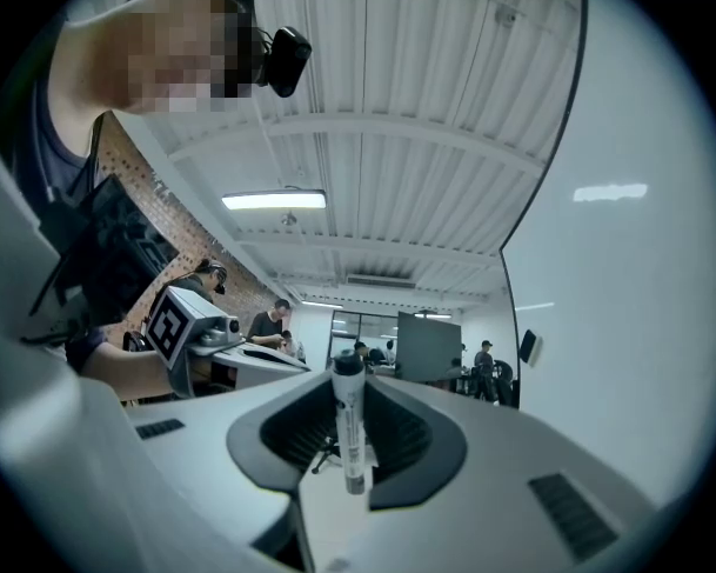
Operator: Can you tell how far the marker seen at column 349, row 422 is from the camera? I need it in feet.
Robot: around 0.3 feet
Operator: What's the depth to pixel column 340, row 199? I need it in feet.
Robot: around 6.7 feet
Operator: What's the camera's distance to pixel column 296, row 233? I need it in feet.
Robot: around 8.9 feet
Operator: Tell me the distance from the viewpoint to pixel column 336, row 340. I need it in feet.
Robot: around 15.1 feet
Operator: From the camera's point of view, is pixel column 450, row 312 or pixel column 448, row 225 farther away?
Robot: pixel column 450, row 312
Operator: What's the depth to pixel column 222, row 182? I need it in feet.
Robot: around 5.7 feet
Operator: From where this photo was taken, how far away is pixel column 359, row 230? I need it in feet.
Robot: around 8.4 feet
